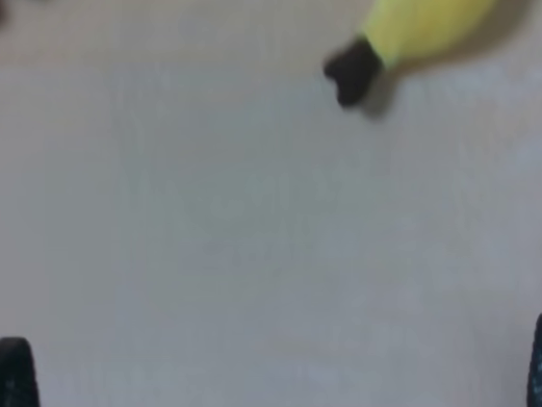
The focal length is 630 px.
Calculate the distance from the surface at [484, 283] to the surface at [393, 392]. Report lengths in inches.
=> 2.6 in
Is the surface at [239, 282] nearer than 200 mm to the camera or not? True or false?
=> false
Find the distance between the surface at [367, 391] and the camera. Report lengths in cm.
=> 30.5 cm
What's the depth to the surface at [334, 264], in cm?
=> 30.8 cm
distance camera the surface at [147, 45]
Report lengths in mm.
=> 322 mm
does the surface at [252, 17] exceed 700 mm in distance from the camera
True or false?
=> false
